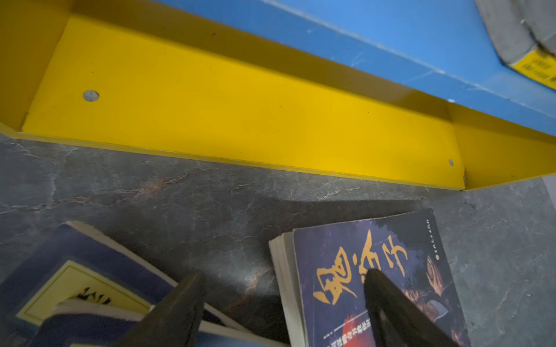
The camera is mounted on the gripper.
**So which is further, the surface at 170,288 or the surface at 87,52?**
Probably the surface at 87,52.

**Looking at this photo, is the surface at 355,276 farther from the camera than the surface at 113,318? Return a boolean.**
True

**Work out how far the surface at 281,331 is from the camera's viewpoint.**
About 0.164m.

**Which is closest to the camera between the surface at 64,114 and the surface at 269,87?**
The surface at 64,114 is closest.

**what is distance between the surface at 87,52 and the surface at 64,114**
roughly 0.055m

